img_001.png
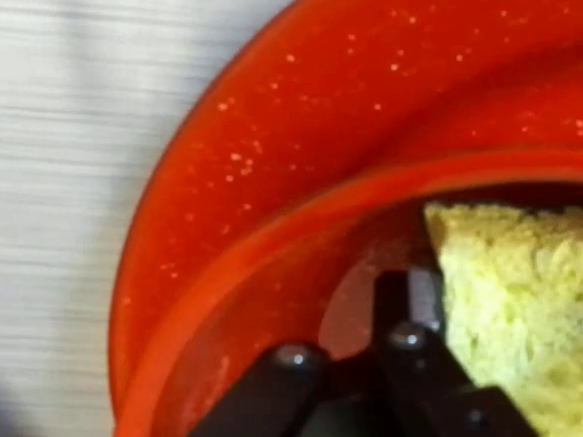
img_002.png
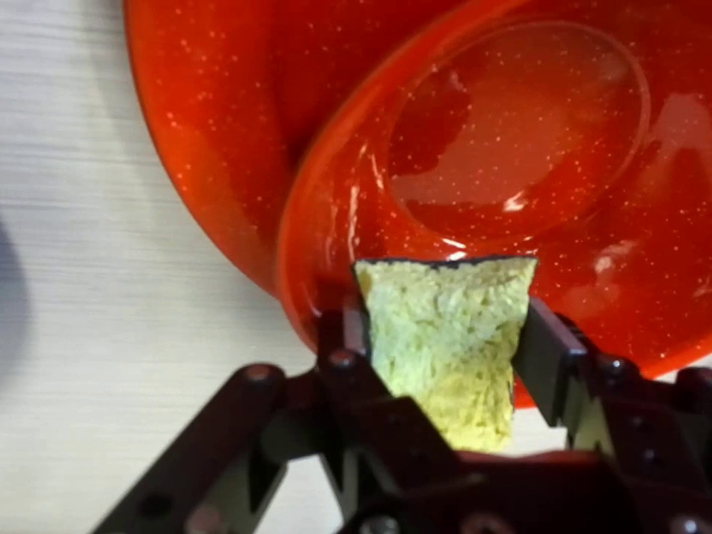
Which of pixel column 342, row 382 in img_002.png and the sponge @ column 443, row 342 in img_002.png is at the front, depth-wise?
Pixel column 342, row 382 in img_002.png
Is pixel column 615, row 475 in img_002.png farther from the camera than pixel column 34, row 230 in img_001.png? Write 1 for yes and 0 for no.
0
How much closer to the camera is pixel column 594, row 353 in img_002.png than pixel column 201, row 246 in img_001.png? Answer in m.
0.038 m
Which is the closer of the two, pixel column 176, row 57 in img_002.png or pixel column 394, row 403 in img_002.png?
Pixel column 394, row 403 in img_002.png
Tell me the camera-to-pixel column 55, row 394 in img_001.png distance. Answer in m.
0.225 m
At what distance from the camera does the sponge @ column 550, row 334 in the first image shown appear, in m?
0.150 m
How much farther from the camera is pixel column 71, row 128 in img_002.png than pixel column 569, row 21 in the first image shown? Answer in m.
0.041 m
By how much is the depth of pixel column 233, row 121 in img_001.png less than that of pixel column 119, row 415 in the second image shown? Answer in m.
0.147 m
